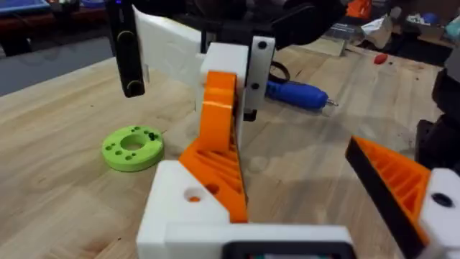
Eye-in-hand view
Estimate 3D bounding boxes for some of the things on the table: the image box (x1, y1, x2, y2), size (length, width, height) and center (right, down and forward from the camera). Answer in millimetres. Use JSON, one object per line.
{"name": "green plastic ring", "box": [101, 126, 164, 172], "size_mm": [85, 80, 21], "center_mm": [-145, 30, 396]}

